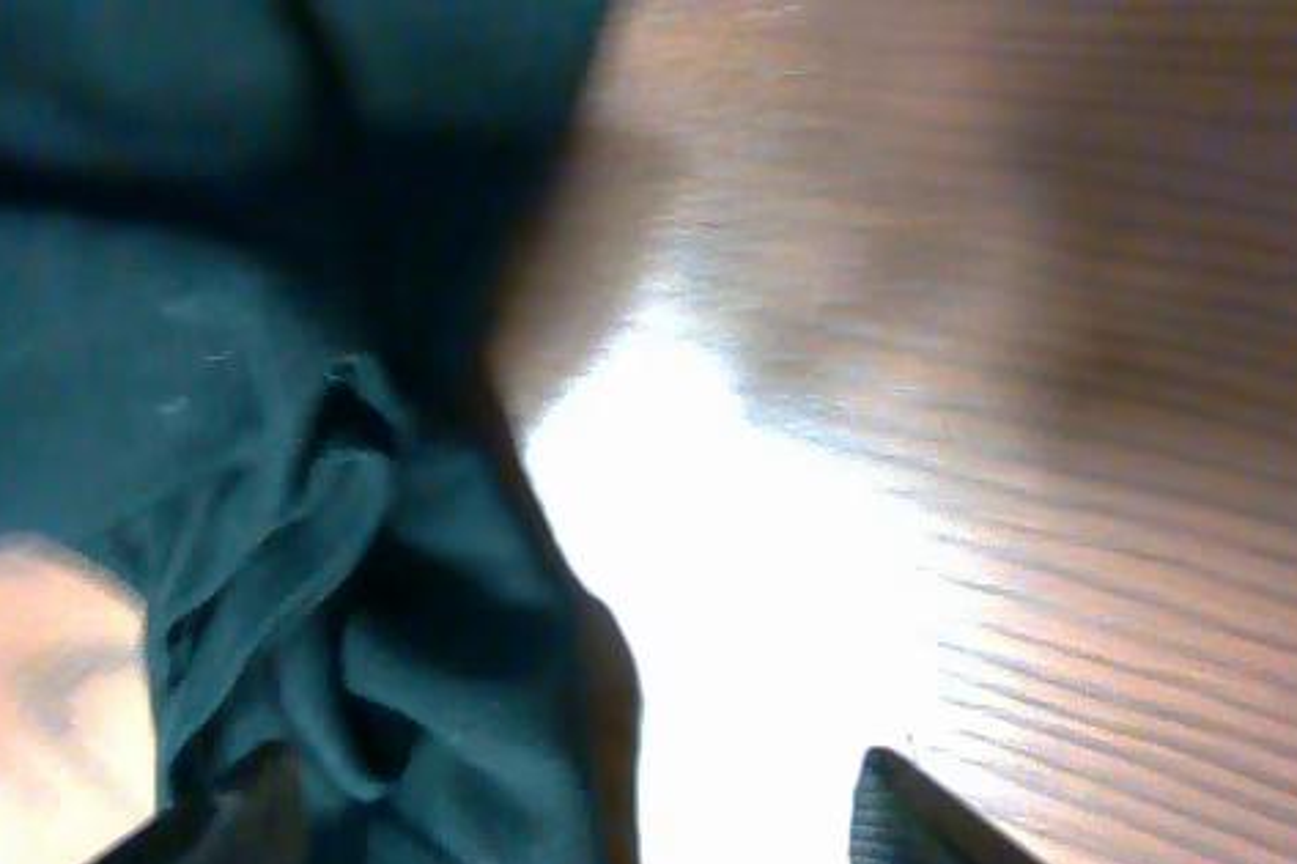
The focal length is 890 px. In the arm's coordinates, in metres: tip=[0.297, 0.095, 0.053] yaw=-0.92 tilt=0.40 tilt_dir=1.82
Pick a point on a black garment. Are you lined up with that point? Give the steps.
Black garment: pixel (108, 229)
Going straight down, the gripper lands at: (719, 596)
Error right in the image ~ -0.115 m
Error up in the image ~ 0.061 m
Image right, in the arm's axes = (cos(yaw), sin(yaw)) = (cos(-0.92), sin(-0.92)) = (0.606, -0.796)
Image up, in the arm's axes = (-sin(yaw), cos(yaw)) = (0.796, 0.606)
Move = error right * image right + error up * image up = -0.115 * (0.606, -0.796) + 0.061 * (0.796, 0.606) = (-0.021, 0.129) m
New position = tip + move = (0.297, 0.095) + (-0.021, 0.129) = (0.276, 0.224) m
Distance to move = sqrt((-0.021)**2 + 0.129**2) = 0.131 m
Lined up (within 0.02 m)? 0.131 >= 0.02, so no
